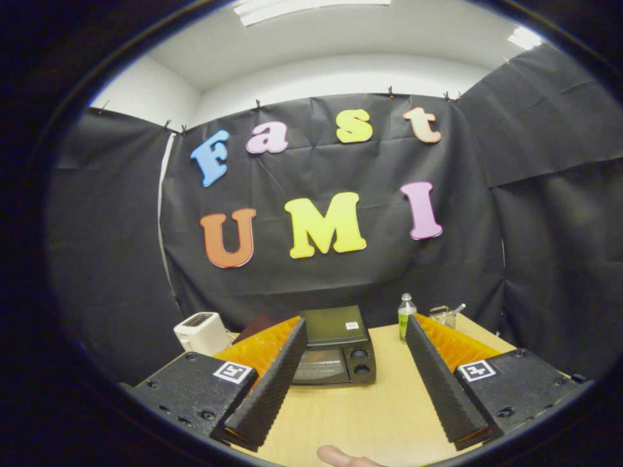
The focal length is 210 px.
The direct distance between the black toaster oven @ (335, 349) and the white toaster @ (201, 332) works out to 480 mm.
The direct distance between the surface at (306, 268) and the surface at (468, 251) works out to 821 mm.
The direct distance between the surface at (376, 145) and the surface at (341, 389) works out to 1219 mm.
The direct distance between the surface at (311, 228) and the surface at (329, 189) works out to 238 mm.
The distance between the lens and the white toaster @ (201, 332) is 579 mm.
Between the black toaster oven @ (335, 349) and the surface at (329, 189), the more distant from the lens is the surface at (329, 189).
Seen from the camera, of the surface at (468, 251) and the surface at (376, 145) the further one is the surface at (376, 145).
From the camera's viewpoint, the closer of the surface at (311, 228) and the surface at (341, 389) is the surface at (341, 389).
